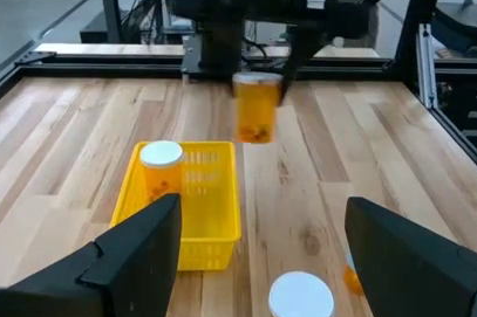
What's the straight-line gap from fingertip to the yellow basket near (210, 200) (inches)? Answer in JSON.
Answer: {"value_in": 13}
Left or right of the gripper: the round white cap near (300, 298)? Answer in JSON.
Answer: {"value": "right"}
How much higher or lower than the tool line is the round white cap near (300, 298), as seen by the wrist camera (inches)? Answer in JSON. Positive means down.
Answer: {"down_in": 5}
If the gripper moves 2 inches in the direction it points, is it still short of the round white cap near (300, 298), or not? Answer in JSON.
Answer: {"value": true}
